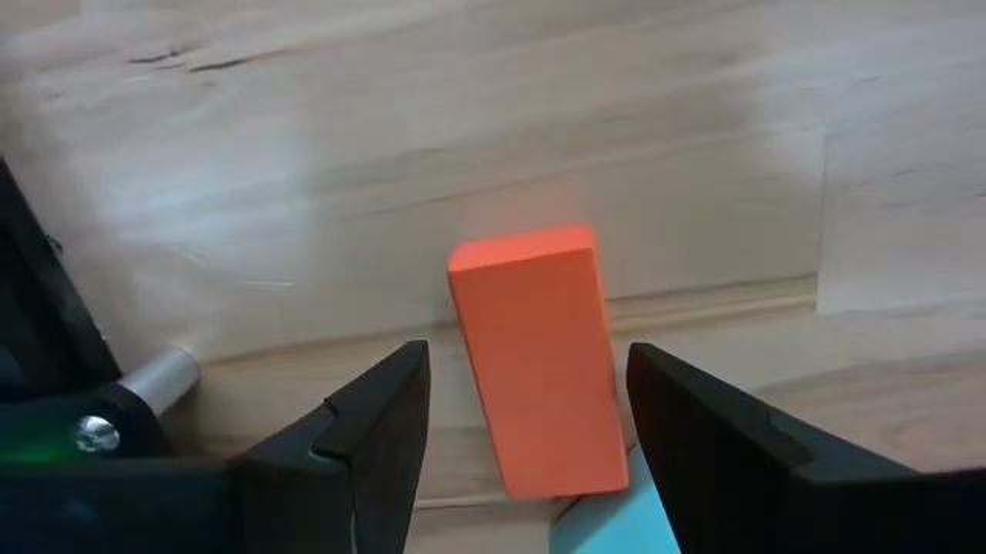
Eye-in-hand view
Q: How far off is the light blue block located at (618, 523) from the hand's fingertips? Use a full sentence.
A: The distance from the fingertips to the light blue block located at (618, 523) is 1.8 in.
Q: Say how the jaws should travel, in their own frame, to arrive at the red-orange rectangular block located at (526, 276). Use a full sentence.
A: Along the gripper's own axes, the red-orange rectangular block located at (526, 276) is offset from the fingertips by 0.2 in left, 0.9 in up and 0.3 in back.
